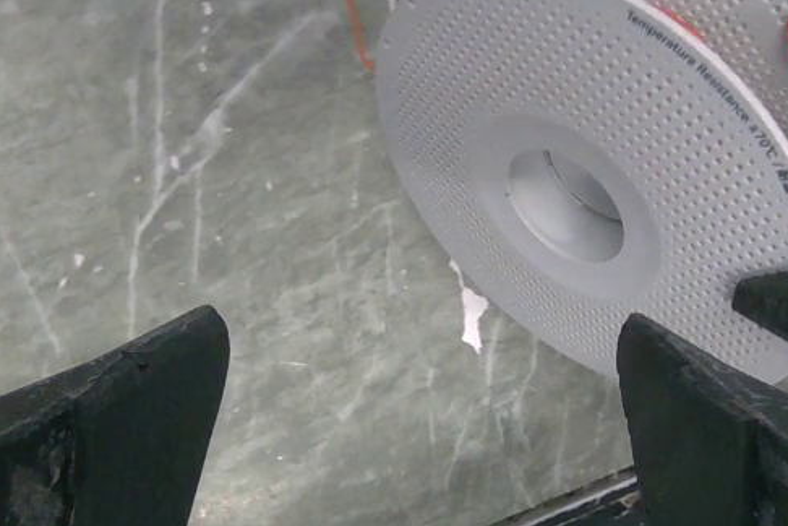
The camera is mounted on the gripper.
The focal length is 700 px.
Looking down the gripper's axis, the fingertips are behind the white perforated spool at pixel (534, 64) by 0.105 meters.
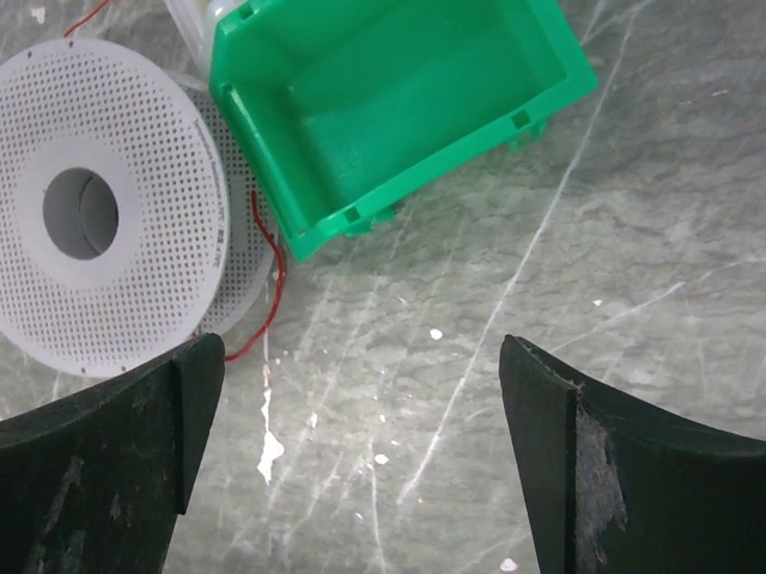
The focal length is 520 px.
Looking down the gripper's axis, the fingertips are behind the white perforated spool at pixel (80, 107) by 0.187 meters.
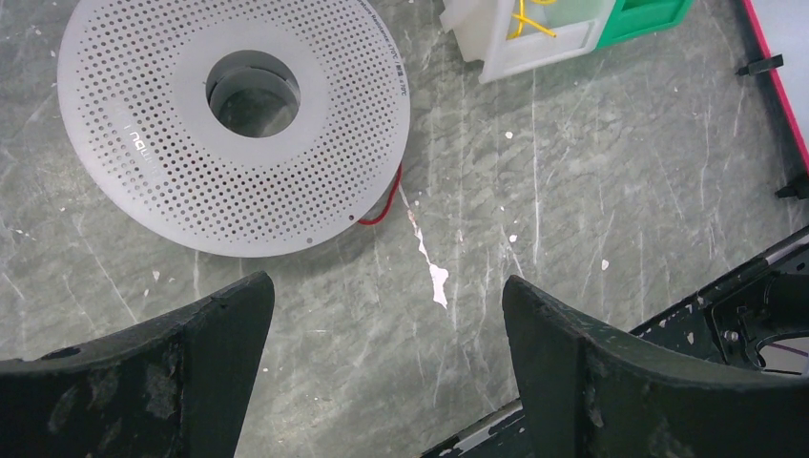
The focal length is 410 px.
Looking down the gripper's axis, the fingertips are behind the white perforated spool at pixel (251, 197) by 0.091 meters.
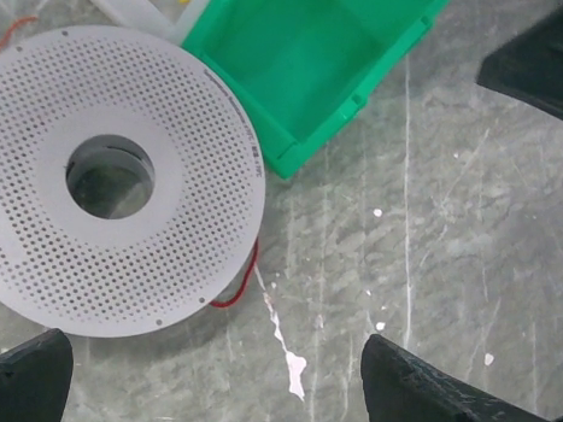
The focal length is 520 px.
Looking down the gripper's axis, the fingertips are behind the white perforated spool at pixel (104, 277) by 0.120 meters.
